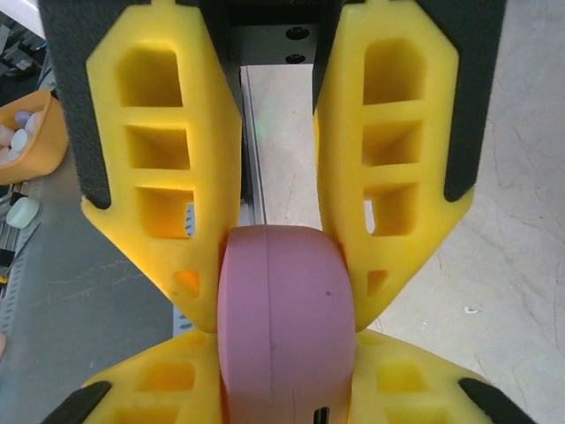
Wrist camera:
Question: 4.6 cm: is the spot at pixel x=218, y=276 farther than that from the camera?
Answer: yes

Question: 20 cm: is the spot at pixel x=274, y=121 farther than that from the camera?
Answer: yes

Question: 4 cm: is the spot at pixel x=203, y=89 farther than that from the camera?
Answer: yes

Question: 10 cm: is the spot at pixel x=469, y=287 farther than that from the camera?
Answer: yes

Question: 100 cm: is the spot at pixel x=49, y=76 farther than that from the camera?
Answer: no

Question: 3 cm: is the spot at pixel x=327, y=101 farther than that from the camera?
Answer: yes

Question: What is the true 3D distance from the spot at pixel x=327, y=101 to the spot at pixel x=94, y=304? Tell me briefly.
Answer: My estimate is 49.7 cm.

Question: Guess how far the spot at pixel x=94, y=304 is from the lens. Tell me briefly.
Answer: 46.7 cm.

